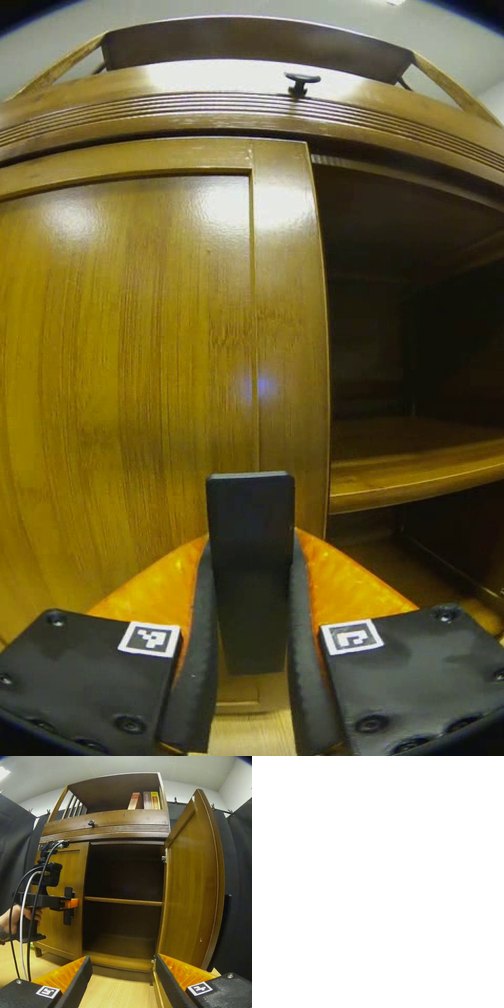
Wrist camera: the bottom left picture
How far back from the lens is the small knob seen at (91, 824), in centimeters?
47.2 centimeters.

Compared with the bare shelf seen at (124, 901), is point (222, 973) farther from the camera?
Yes.

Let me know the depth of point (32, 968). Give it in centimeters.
39.5 centimeters.

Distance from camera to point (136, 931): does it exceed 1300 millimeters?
No.

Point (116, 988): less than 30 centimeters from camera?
No.

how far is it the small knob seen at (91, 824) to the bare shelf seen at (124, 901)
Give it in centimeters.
34.9 centimeters.

